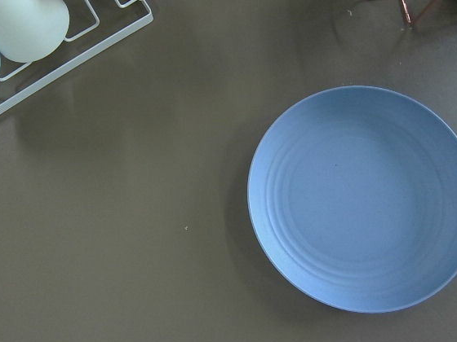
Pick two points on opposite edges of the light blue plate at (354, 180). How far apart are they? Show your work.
True size ≈ 22.5 cm
Edge pixels: (354, 86), (354, 310)
Apparent size = 310 − 86 = 224 px
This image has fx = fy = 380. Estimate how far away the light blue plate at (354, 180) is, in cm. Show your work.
Depth = focal length × true size / apparent size = 380 × 22.5 / 224 = 38.2 cm
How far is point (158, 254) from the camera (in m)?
0.399
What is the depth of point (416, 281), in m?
0.372
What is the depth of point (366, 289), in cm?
37.7
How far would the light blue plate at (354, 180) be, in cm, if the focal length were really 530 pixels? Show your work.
Depth = focal length × true size / apparent size = 530 × 22.5 / 224 = 53.2 cm
